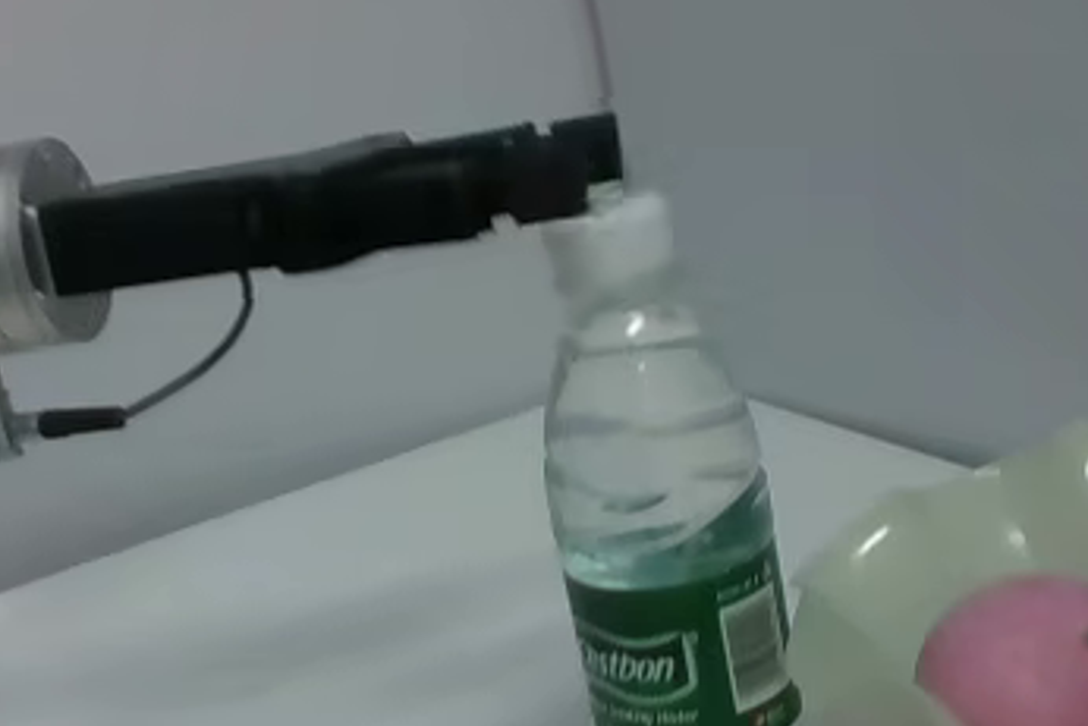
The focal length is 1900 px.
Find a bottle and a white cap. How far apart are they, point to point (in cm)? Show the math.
Bottle: pixel (655, 469), depth: about 49.9 cm
White cap: pixel (621, 246), depth: about 48.8 cm
Difference across the image: about 5.8 cm
Depth difference = 49.9 - 48.8 = 1.1 cm
Total distance = sqrt(difference across the image^2 + depth difference^2) = sqrt(5.8^2 + 1.1^2) = 5.9 cm
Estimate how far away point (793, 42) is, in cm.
78.8
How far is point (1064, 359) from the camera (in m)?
0.705
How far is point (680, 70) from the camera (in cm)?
87.3
